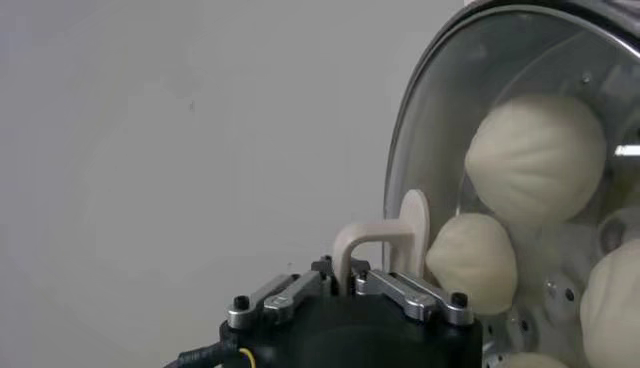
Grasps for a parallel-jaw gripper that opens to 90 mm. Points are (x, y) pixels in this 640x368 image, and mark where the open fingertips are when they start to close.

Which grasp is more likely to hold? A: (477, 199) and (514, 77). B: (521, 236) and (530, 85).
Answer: B

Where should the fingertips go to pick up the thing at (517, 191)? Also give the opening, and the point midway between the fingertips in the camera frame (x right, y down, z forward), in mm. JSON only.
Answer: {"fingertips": [[508, 227], [555, 85]], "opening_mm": 87, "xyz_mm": [121, -14, 190]}

